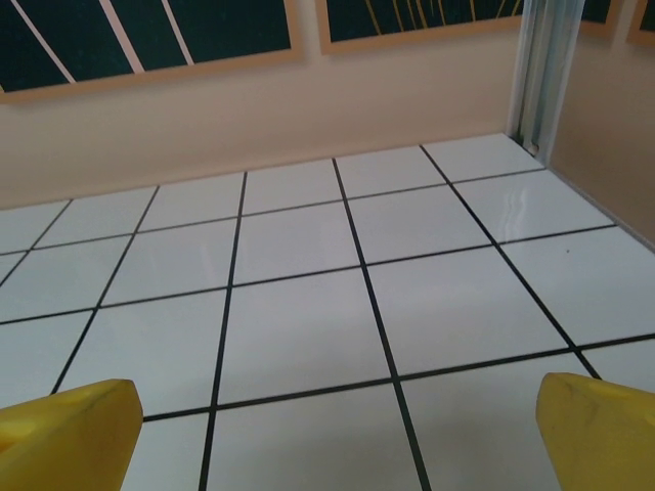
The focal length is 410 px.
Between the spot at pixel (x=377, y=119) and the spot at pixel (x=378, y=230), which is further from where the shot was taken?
the spot at pixel (x=377, y=119)
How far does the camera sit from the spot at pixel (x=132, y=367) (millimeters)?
247 mm
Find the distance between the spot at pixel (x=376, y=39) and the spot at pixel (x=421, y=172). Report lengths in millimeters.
157 mm
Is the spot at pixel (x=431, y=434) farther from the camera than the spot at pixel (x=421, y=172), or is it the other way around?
the spot at pixel (x=421, y=172)
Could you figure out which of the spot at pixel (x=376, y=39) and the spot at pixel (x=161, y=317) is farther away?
the spot at pixel (x=376, y=39)
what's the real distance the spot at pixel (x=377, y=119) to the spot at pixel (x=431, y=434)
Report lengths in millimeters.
383 mm
